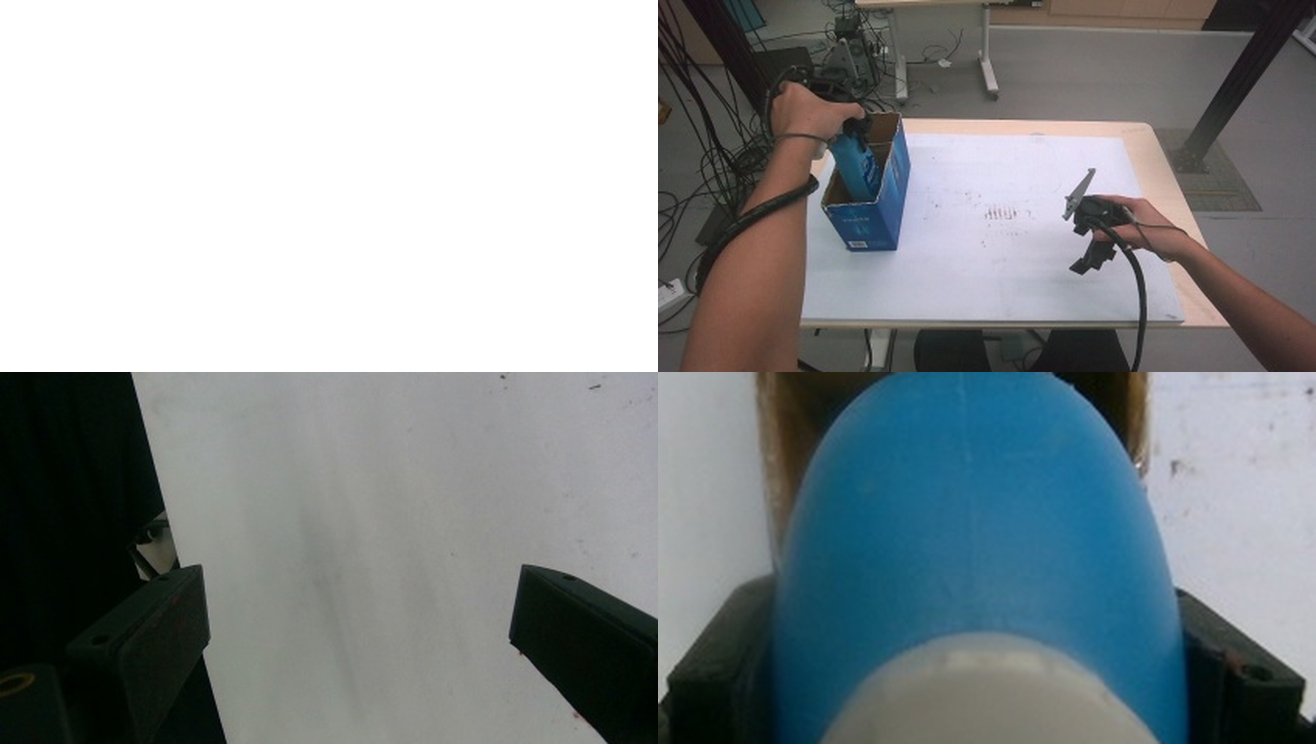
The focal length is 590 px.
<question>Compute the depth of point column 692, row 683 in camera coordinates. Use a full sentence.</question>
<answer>The camera is separated from point column 692, row 683 by 6.4 cm.</answer>
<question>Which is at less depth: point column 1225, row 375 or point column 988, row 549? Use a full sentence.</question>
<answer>Checking point column 1225, row 375 against point column 988, row 549, the one with less depth is point column 988, row 549.</answer>
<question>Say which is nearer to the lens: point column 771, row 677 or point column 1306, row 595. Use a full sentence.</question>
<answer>Looking at point column 771, row 677 and point column 1306, row 595, the camera sits closer to point column 771, row 677.</answer>
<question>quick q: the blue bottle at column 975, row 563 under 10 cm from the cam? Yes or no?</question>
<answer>Yes.</answer>
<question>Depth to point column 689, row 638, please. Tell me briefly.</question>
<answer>Point column 689, row 638 is at a depth of 32.0 cm.</answer>
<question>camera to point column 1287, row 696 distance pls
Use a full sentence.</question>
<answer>By my estimate, point column 1287, row 696 is 7.4 cm from the camera.</answer>
